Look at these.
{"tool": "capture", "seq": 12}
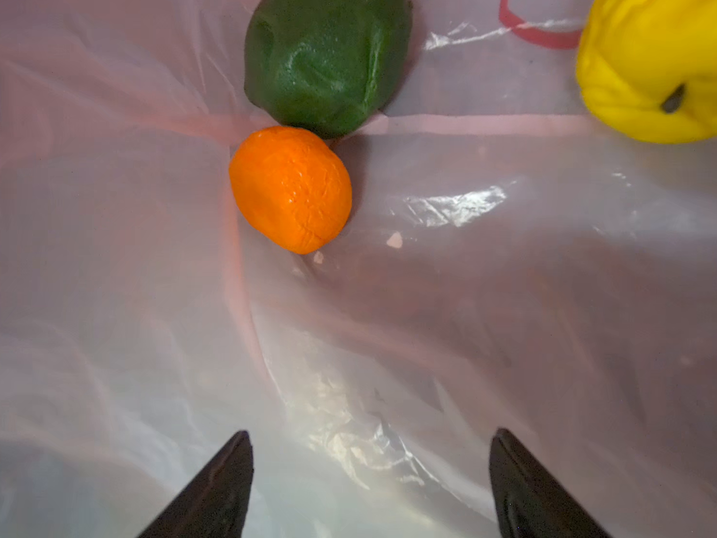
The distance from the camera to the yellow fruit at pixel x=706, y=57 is 8.5 centimeters.
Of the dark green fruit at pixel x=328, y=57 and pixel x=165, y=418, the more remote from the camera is pixel x=165, y=418.
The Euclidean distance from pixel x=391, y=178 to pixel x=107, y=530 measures 31.8 centimeters.
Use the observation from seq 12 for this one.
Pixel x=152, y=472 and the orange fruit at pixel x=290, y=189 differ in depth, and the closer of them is the orange fruit at pixel x=290, y=189.
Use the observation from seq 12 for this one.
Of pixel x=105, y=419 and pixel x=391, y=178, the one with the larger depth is pixel x=105, y=419.
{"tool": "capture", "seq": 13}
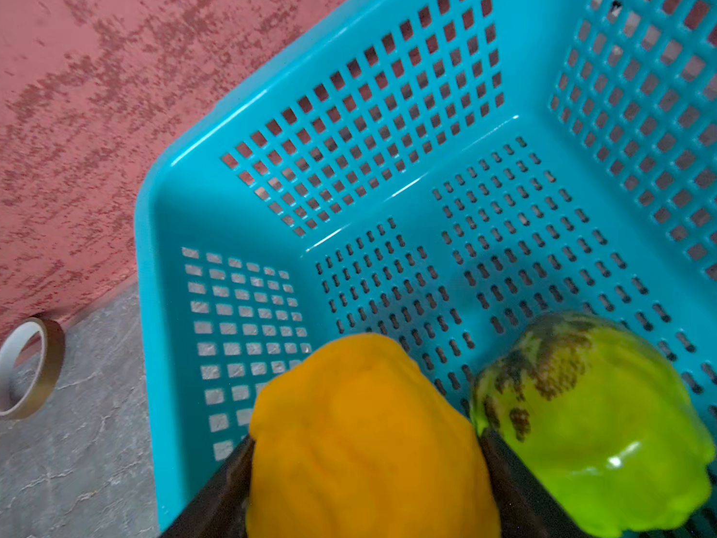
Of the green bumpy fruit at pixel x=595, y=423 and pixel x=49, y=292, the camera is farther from pixel x=49, y=292.
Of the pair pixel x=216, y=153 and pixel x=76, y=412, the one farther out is pixel x=76, y=412.
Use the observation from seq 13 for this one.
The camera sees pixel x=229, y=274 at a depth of 19.4 centimeters.
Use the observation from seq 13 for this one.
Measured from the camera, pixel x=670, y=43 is 12.9 centimeters away.
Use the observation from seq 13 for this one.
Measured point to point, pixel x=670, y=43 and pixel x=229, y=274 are 23.2 centimeters apart.
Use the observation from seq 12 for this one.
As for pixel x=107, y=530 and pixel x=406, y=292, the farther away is pixel x=107, y=530.
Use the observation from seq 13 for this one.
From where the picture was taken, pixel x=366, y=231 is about 23.9 centimeters away.
